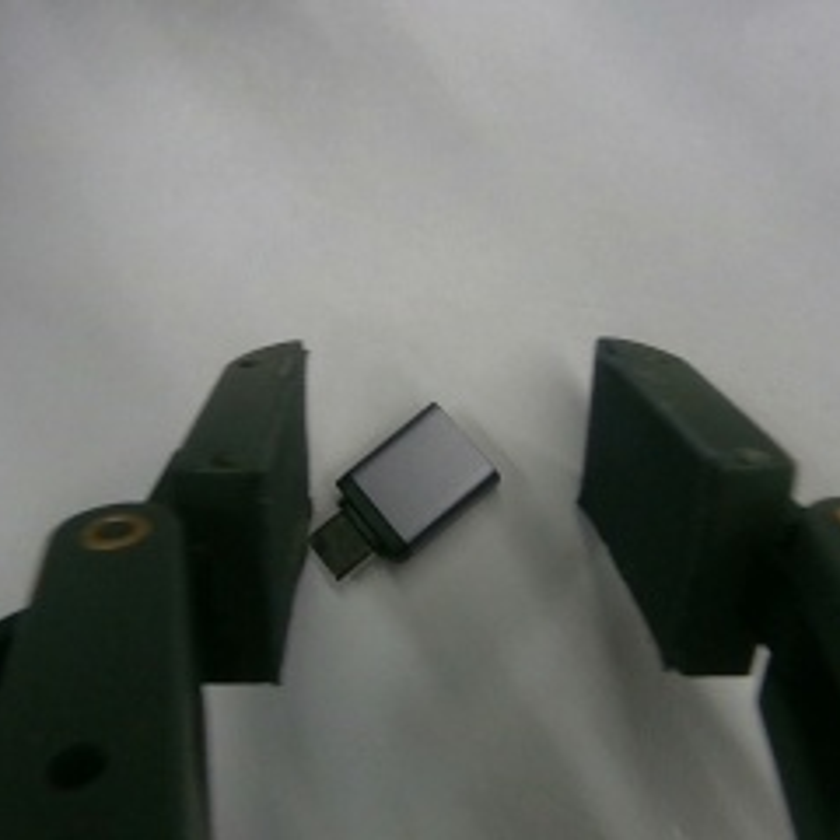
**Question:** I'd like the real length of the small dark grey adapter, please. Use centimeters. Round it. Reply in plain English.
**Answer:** In the real world, the longest dimension of the small dark grey adapter is about 3 centimeters.

